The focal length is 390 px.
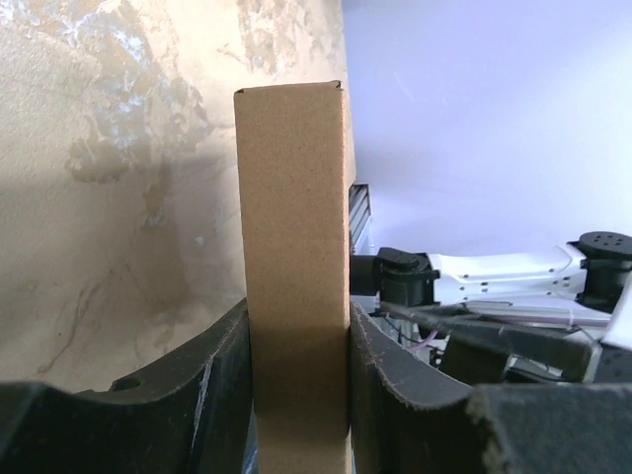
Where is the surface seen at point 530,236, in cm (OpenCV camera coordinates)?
(41.5, -0.7, 76.1)

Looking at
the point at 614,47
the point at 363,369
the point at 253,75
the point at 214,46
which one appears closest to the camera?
the point at 363,369

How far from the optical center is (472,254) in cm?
82.0

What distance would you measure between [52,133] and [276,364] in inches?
6.00

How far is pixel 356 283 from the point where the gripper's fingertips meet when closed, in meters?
0.43

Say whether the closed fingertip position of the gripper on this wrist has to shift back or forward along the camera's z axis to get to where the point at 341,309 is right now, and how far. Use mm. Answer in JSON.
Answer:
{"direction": "back", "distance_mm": 34}

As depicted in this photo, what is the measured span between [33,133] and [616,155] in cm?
80.7

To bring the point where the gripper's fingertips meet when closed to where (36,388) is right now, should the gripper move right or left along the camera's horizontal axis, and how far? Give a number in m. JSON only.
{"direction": "left", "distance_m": 0.018}

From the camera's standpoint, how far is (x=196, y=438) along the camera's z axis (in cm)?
6.8

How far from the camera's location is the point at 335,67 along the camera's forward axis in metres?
0.62

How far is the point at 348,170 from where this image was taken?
724mm

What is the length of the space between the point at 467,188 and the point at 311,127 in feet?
2.38

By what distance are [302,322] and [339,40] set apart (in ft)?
2.07

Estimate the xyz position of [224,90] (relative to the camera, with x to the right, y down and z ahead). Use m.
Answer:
(-0.080, -0.122, 0.313)

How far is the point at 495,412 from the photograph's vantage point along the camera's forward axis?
32 mm

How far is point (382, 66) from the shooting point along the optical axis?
0.71 meters

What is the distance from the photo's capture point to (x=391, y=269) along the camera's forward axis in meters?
0.54

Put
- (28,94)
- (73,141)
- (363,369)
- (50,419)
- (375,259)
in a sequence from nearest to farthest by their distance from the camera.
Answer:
(50,419)
(363,369)
(28,94)
(73,141)
(375,259)

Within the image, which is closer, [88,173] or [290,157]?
[290,157]

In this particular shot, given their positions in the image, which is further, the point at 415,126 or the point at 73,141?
the point at 415,126

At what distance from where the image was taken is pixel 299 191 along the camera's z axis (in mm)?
107

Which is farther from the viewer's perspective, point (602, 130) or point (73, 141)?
point (602, 130)

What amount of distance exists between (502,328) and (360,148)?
603mm

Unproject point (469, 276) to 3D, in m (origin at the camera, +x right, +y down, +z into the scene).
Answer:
(0.198, 0.048, 0.517)

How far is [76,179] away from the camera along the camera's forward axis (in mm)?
188

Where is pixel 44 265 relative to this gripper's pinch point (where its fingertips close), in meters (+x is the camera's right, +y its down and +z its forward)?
(-0.118, -0.013, 0.025)

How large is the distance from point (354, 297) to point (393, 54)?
447mm
